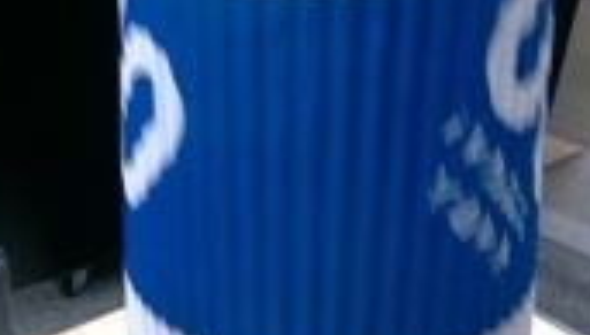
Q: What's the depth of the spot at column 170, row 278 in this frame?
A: 111 mm.
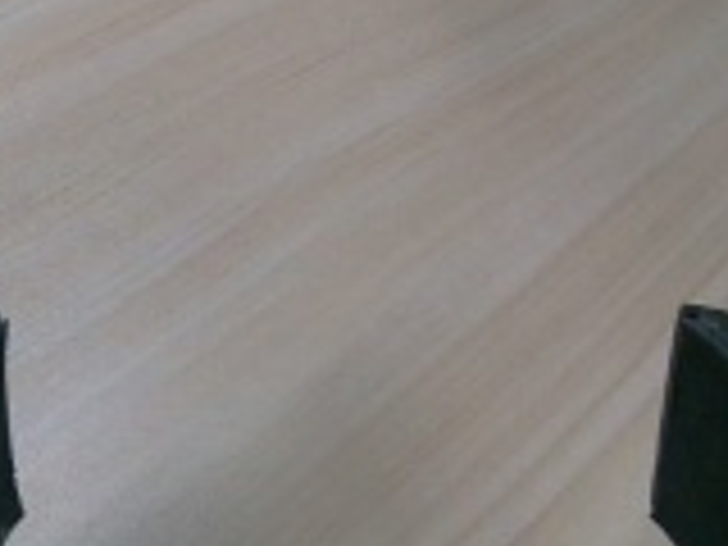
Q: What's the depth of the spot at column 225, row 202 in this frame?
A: 167 mm.
